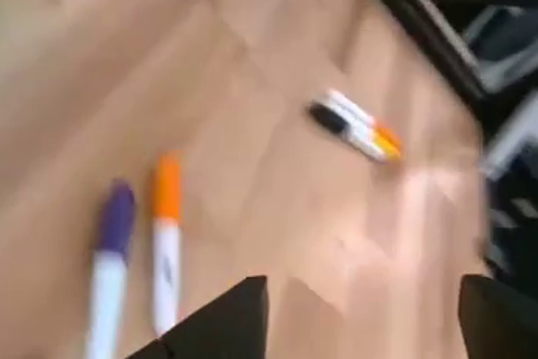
To put the orange-capped white marker near (x=167, y=180) dead centre, is aiming the camera a bit more to the left the correct fix? Format: JSON
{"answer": "yes"}
Gripper shoves the purple-capped marker near (x=108, y=283) sideways, camera view: which way does it go, left or right? Format: JSON
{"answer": "left"}
